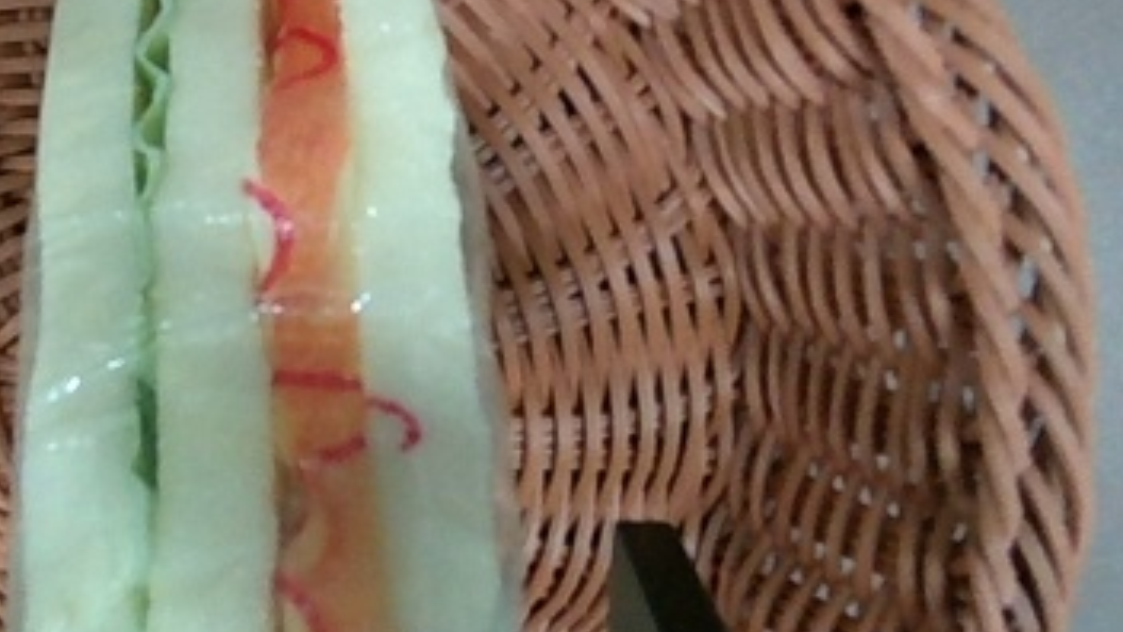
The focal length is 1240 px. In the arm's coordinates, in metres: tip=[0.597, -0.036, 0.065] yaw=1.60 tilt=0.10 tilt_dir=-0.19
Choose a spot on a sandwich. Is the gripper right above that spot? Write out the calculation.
Sandwich: pixel (266, 394)
Spot straight below the gripper: (293, 550)
Gap right in the picture ≈ 0.001 m
Gap up in the picture ≈ 0.035 m
Picture right, in the arm's axes = (cos(yaw), sin(yaw)) = (cos(1.60), sin(1.60)) = (-0.029, 1.000)
Picture up, in the arm's axes = (-sin(yaw), cos(yaw)) = (-1.000, -0.029)
Move = gap right × picture right + gap up × picture up = 0.001 × (-0.029, 1.000) + 0.035 × (-1.000, -0.029) = (-0.035, 0.000) m
Goal = tip + move = (0.597, -0.036) + (-0.035, 0.000) = (0.562, -0.036) m
Distance to move = √((-0.035)² + 0.000²) = 0.035 m
Lined up (within 0.02 m)? 0.035 ≥ 0.02, so no
